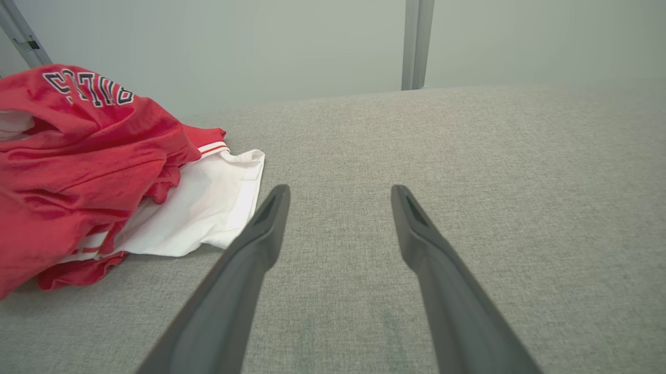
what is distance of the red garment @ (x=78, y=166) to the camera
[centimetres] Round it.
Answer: 15
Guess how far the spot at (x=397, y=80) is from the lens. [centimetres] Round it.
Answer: 72
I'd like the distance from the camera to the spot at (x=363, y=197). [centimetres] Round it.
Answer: 22
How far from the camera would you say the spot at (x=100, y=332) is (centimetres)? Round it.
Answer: 16
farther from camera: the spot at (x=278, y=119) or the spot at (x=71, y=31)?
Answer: spot at (x=71, y=31)
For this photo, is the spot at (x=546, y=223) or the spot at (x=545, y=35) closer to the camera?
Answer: spot at (x=546, y=223)
